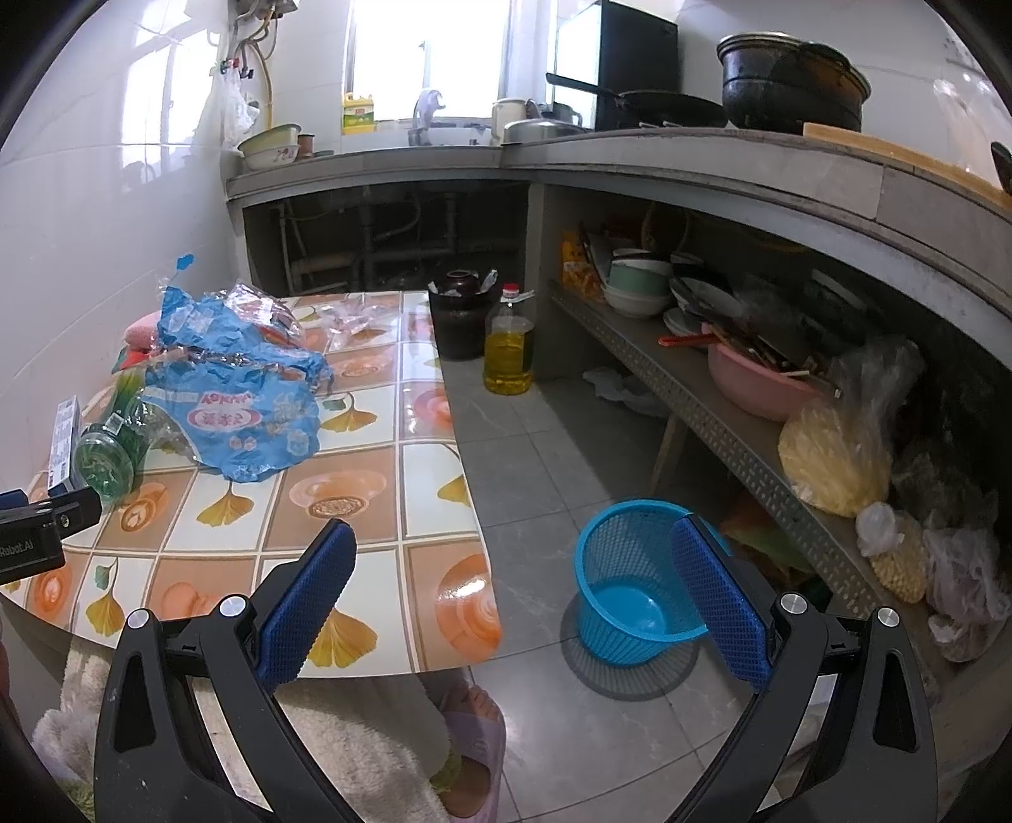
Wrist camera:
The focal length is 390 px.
What's the minimum gripper opening that fits around the oil bottle at (507, 326), in mm?
148 mm
Find which of the blue plastic wrapper at (240, 398) and the blue basket at (637, 609) lies farther from the camera.
the blue basket
What depth would a depth sensor at the camera report for the oil bottle at (507, 326), in mm?
1184 mm
